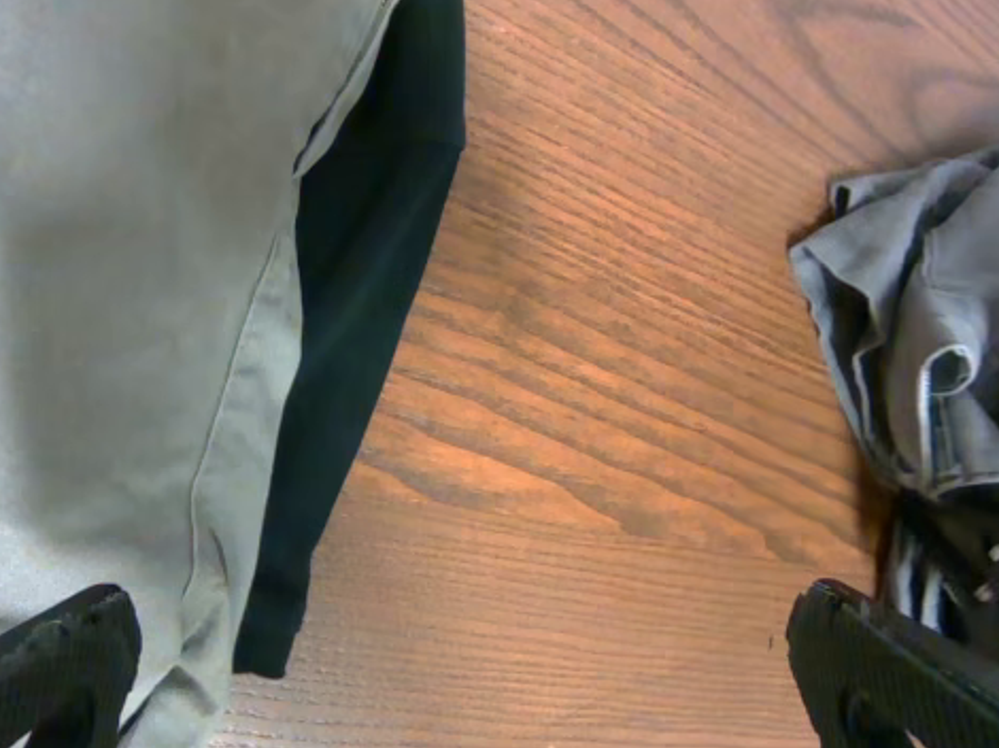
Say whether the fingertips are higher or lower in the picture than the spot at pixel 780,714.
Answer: Higher.
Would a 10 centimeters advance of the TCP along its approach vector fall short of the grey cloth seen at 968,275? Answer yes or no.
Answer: Yes.
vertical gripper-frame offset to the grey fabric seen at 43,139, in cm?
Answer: Up: 5.0 centimeters.
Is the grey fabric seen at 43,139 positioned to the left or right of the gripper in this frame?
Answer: Left.
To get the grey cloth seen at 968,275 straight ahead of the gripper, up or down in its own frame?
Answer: Down.
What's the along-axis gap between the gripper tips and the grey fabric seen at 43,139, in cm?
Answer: Around 10.5 centimeters.
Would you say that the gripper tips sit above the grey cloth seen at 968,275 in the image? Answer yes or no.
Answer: No.
